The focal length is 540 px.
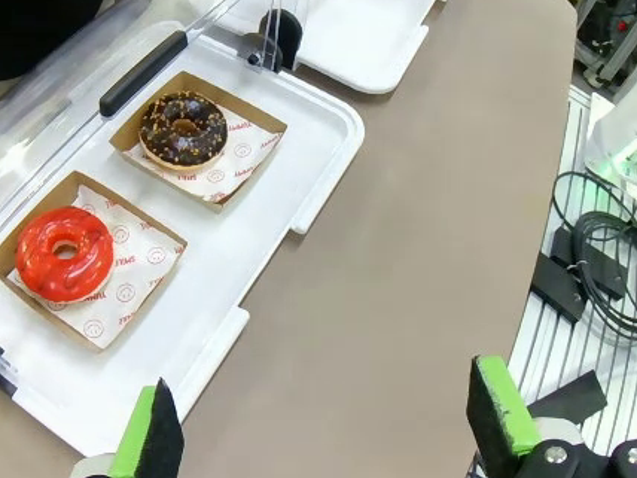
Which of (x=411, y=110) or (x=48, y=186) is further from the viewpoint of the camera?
(x=411, y=110)

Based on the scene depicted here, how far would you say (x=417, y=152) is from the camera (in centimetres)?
63.2

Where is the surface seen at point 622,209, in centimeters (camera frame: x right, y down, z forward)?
(55.8, -5.1, 88.0)

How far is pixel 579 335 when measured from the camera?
733mm

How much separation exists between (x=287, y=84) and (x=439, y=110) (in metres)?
0.206

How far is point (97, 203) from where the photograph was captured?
0.496m

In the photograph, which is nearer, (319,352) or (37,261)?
(37,261)

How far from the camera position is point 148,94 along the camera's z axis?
57.7 cm

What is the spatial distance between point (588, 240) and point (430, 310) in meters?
0.437

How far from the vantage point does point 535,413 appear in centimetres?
64.9

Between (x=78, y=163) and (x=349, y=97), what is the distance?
33.0 centimetres

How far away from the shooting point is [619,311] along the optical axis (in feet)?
2.523

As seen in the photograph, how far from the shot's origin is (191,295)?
48.1cm

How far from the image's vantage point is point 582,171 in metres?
0.903

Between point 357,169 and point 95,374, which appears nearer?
point 95,374

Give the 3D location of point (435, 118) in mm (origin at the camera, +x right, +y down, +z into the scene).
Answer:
(151, -152, 668)

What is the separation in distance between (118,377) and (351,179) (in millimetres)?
321
